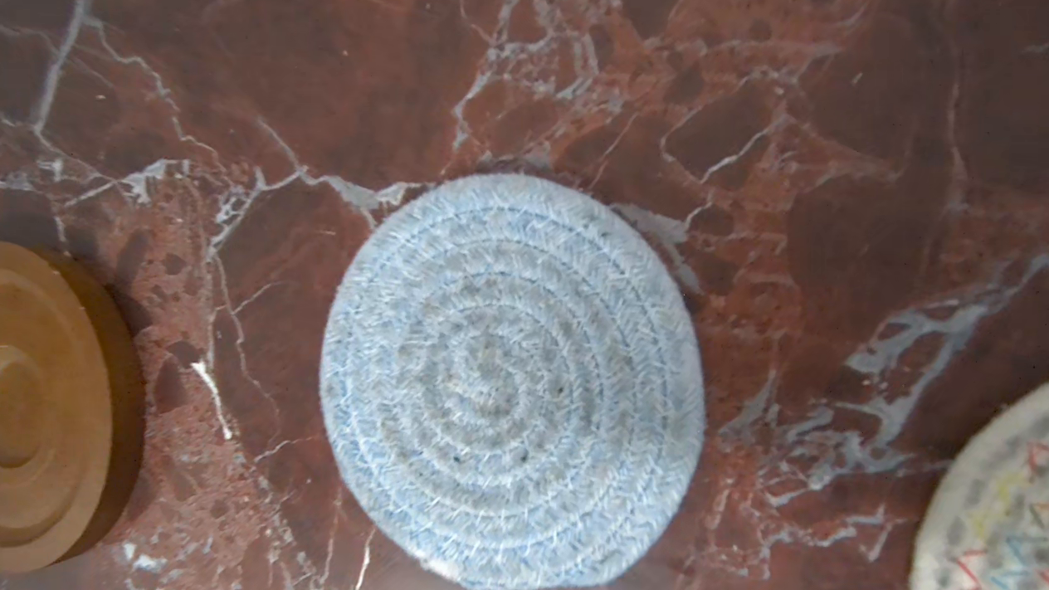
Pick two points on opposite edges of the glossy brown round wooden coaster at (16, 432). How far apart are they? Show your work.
Physical size ≈ 10.6 cm
Opposite edges: (12, 570), (25, 248)
Size in the image = √((25 - 12)² + (570 - 248)²) = 322 px
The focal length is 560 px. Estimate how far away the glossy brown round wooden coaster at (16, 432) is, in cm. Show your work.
Distance from the camera = focal length · physical size / size in the image = 560 · 10.6 / 322 = 18.4 cm
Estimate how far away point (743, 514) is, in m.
0.140
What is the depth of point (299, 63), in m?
0.172
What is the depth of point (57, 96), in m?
0.199
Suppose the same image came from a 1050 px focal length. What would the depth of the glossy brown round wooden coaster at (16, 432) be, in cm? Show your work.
Distance from the camera = focal length · physical size / size in the image = 1050 · 10.6 / 322 = 34.6 cm
